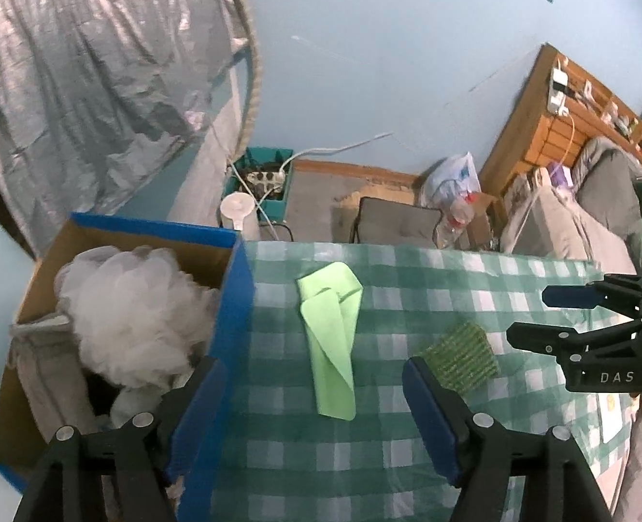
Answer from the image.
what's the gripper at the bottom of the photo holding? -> nothing, its jaws are open
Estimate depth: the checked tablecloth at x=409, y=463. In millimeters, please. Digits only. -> 245
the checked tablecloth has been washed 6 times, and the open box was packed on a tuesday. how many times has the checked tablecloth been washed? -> 6 times
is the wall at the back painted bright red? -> no, the wall is light blue.
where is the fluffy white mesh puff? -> it's in the open cardboard box with the blue edges.
